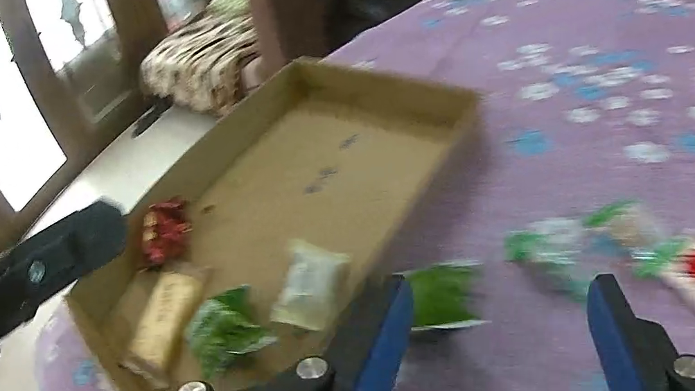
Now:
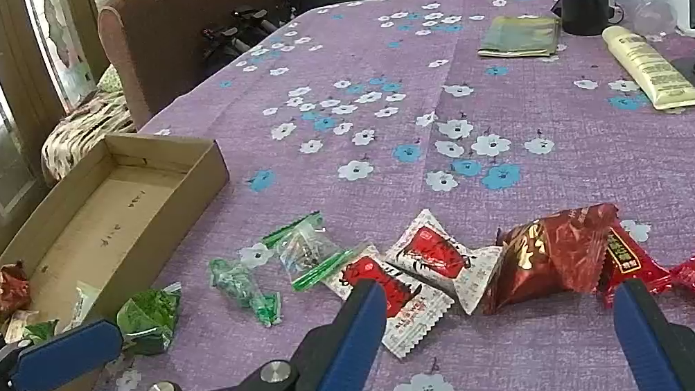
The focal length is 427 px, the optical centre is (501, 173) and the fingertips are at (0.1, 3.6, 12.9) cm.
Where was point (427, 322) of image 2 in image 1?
out of view
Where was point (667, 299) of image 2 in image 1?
out of view
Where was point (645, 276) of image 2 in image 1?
out of view
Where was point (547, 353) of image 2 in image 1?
out of view
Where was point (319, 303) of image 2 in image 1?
[652, 292]
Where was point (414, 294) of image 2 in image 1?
out of view
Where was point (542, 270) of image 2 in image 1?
out of view
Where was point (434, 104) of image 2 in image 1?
out of view
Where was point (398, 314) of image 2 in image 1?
out of view
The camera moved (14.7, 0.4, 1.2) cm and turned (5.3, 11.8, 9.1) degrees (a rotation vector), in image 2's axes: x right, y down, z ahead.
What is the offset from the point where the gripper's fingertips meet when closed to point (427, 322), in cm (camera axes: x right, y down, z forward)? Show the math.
Same point in image 1: out of view, so can't triangulate
Depth ~ 19.2 cm
Right of the camera ~ -3.5 cm
Down from the camera ~ 7.0 cm
From the fingertips = (right, down, depth) - fingertips = (-3.5, 7.0, 19.2) - (0.1, 3.6, 12.9) = (-3.6, 3.4, 6.3) cm
Would closing now pinch that exact spot? no
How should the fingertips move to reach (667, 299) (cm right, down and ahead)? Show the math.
Same point in image 1: out of view, so can't triangulate
Depth ~ 19.6 cm
Right of the camera ~ 8.3 cm
Down from the camera ~ 6.3 cm
From the fingertips = (right, down, depth) - fingertips = (8.3, 6.3, 19.6) - (0.1, 3.6, 12.9) = (8.2, 2.7, 6.7) cm
Would closing now pinch that exact spot? no
